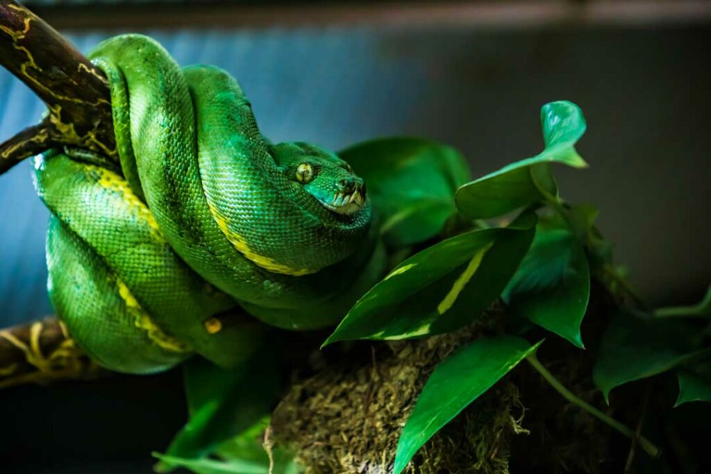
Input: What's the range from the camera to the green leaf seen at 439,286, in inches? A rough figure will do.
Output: 15 in
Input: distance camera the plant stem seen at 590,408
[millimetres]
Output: 410 mm
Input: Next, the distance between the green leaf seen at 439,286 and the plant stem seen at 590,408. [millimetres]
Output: 86 mm
